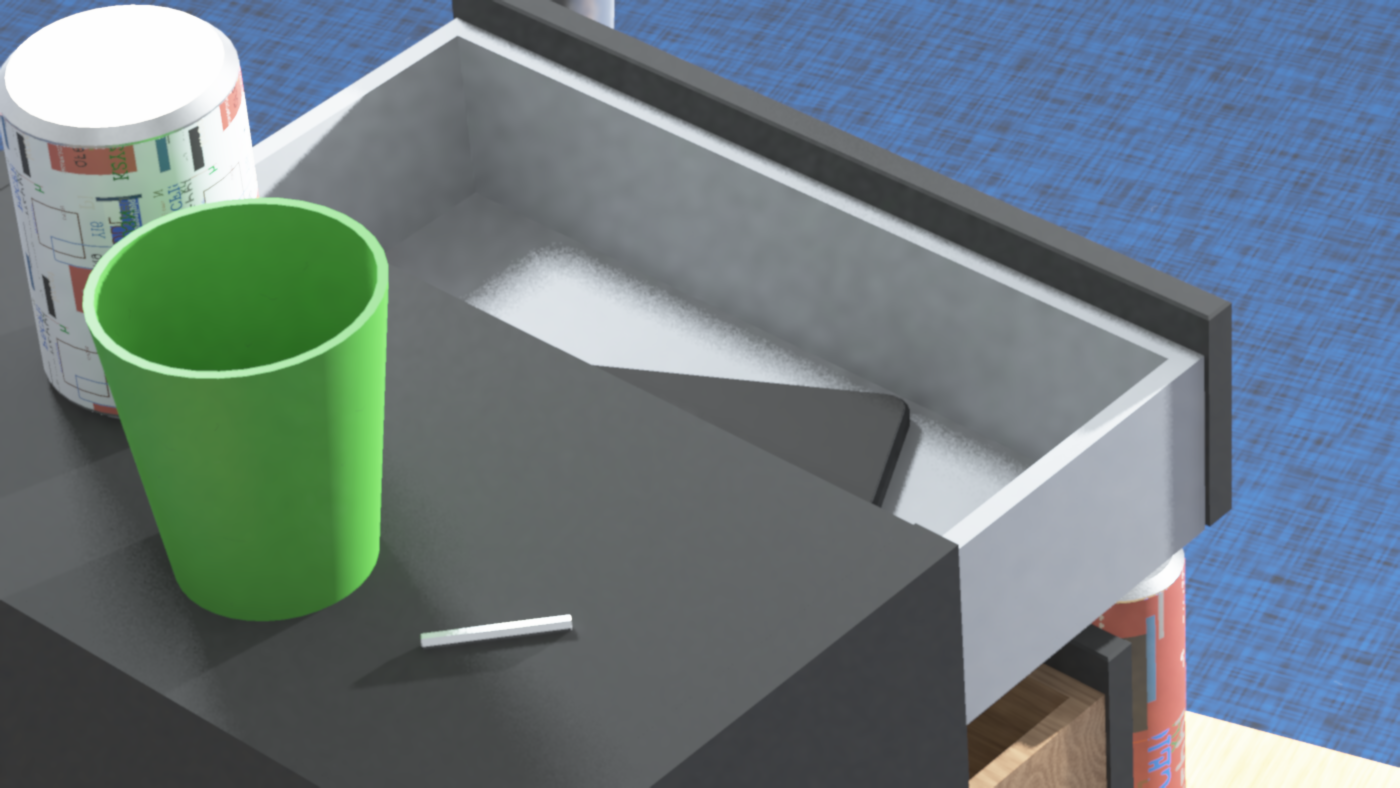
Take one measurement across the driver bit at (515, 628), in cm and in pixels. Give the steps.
Physical size ≈ 4.4 cm
Edge pixels: (421, 641), (570, 622)
Apparent size = √((570 - 421)² + (641 - 622)²) = 150 px
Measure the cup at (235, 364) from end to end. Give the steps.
Physical size ≈ 12.3 cm
Edge pixels: (235, 199), (235, 618)
Apparent size = 618 - 199 = 419 px
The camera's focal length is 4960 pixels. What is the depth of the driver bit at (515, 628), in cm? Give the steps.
Depth = focal length · physical size / apparent size = 4960 · 4.4 / 150 = 145.5 cm
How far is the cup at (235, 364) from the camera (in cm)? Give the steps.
Depth = focal length · physical size / apparent size = 4960 · 12.3 / 419 = 145.6 cm
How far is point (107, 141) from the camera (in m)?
1.47
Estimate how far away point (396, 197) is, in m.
1.77
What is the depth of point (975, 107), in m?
3.82
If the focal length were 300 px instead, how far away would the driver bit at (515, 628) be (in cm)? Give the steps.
Depth = focal length · physical size / apparent size = 300 · 4.4 / 150 = 8.8 cm
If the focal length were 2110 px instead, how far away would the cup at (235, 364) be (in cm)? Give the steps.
Depth = focal length · physical size / apparent size = 2110 · 12.3 / 419 = 61.9 cm
